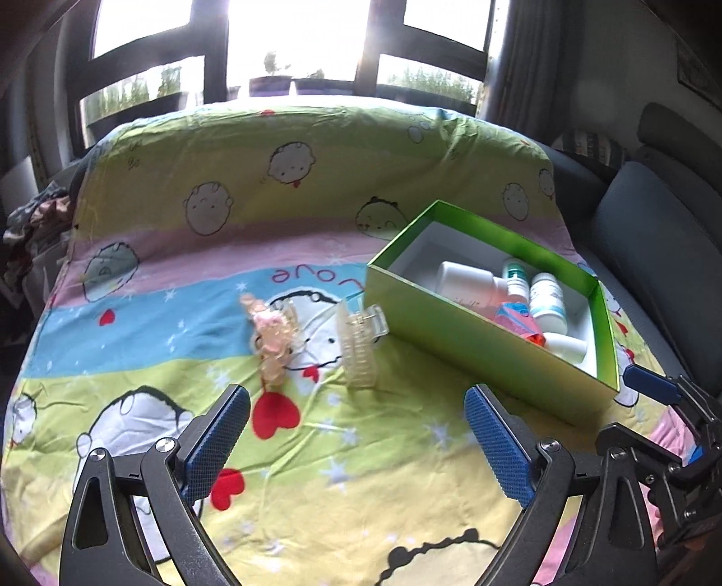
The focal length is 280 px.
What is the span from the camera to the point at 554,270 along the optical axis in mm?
319

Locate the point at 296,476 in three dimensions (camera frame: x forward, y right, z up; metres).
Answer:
(0.175, -0.046, -0.124)

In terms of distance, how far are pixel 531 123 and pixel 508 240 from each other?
0.987 meters

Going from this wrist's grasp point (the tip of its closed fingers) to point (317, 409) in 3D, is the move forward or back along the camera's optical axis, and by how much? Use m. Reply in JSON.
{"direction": "forward", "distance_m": 0.085}

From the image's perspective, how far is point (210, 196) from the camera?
1.155ft

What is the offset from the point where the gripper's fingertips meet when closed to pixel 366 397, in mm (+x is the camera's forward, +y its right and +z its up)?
(98, 7, -41)

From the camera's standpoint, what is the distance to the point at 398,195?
45.2 centimetres

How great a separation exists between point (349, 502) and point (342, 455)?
1.53 inches

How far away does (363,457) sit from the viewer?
0.191 meters

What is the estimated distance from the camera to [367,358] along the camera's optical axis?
0.240m

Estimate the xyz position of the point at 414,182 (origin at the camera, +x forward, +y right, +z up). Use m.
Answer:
(0.449, 0.098, 0.222)

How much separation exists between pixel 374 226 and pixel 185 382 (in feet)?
1.149

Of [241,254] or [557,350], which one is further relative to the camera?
[241,254]

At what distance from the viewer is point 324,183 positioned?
0.406 meters

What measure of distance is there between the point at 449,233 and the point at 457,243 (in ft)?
0.062

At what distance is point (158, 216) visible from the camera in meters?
0.321

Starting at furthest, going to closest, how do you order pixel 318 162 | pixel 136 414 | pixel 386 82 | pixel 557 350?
pixel 386 82 → pixel 318 162 → pixel 557 350 → pixel 136 414

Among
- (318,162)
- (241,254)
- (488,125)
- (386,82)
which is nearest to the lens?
(241,254)

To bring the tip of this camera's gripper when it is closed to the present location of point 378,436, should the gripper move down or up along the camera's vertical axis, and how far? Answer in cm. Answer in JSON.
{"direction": "down", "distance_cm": 6.7}

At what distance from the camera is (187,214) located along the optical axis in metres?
0.343

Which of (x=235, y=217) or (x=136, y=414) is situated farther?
(x=235, y=217)

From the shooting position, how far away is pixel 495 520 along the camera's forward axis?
15.1 cm

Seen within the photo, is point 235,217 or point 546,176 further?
point 546,176

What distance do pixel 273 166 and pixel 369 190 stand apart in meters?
0.161

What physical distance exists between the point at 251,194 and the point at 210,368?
27.2 cm

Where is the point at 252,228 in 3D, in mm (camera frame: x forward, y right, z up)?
(386, -159, 120)

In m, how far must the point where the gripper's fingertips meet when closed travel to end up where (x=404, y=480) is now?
0.113
